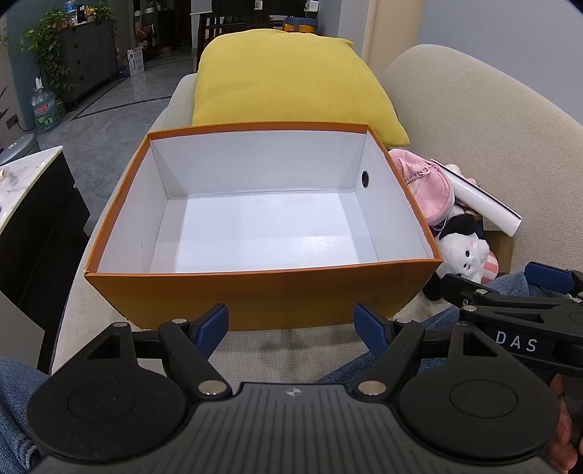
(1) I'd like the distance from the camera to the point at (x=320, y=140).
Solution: 33.9 cm
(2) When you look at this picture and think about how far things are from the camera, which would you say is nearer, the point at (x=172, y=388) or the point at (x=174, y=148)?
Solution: The point at (x=172, y=388)
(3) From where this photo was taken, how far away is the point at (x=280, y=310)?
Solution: 22.1 cm
